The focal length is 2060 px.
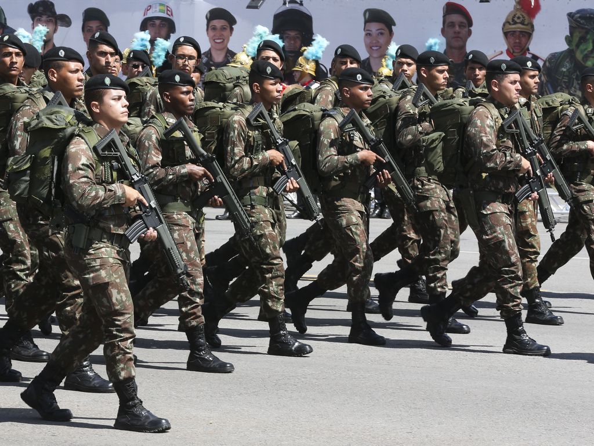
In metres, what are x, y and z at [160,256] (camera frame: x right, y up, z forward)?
(-0.90, -0.22, 13.54)

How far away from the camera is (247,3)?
134 feet

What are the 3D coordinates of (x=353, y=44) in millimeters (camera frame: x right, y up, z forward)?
(1085, 3422, 39562)

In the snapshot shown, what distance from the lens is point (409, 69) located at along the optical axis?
21.0m

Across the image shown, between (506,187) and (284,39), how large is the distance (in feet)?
83.0

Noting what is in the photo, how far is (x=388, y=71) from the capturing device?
29578 mm

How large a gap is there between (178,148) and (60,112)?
265 cm

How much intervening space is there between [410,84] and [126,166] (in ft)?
33.3

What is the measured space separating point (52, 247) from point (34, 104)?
149cm

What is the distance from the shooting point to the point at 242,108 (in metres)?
14.7

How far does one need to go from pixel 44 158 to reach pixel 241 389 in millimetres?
2429

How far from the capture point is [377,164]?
16.5 metres

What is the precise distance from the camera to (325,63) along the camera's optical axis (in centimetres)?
3975

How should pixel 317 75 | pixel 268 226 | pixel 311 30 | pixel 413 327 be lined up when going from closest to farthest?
pixel 268 226 < pixel 413 327 < pixel 317 75 < pixel 311 30

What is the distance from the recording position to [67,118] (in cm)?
1085

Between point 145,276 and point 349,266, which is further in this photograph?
point 145,276

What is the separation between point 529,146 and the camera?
15.7 meters

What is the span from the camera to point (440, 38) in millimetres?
37937

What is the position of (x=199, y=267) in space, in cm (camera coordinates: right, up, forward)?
(-63, -29, 1346)

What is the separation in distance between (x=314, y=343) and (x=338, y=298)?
4.87 metres

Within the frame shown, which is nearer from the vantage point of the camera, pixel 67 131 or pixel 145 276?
pixel 67 131

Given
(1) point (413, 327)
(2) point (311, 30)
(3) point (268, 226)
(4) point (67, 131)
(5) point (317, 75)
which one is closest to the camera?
(4) point (67, 131)
